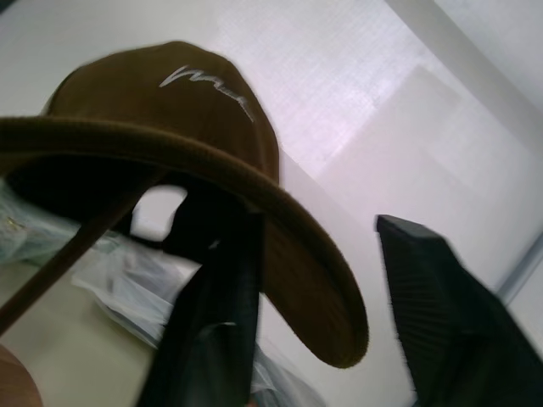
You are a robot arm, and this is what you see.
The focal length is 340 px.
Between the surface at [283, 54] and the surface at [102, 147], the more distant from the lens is the surface at [283, 54].
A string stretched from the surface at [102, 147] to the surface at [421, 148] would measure 0.755 m.
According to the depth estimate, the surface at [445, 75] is 0.707 m from the camera.
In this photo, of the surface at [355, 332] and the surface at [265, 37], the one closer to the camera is the surface at [355, 332].
